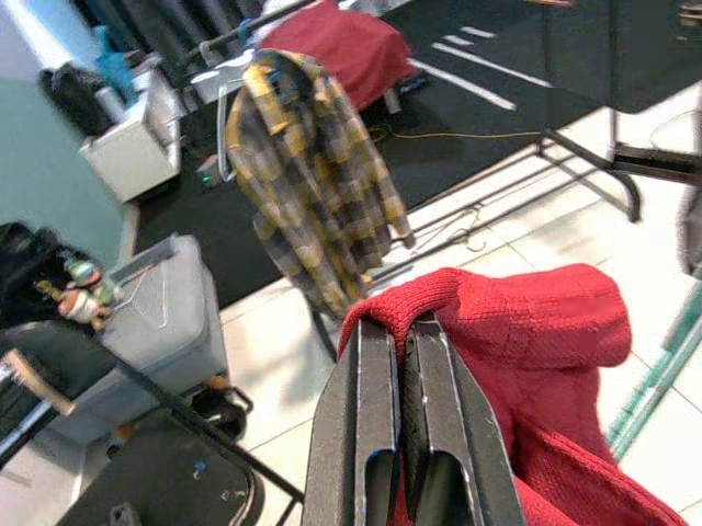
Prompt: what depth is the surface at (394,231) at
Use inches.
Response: Around 60.3in.

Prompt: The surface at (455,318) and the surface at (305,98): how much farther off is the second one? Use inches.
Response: Around 40.6in.

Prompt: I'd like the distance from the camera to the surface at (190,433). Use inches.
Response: Around 34.2in.

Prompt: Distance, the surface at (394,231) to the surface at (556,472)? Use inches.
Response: Around 56.2in.

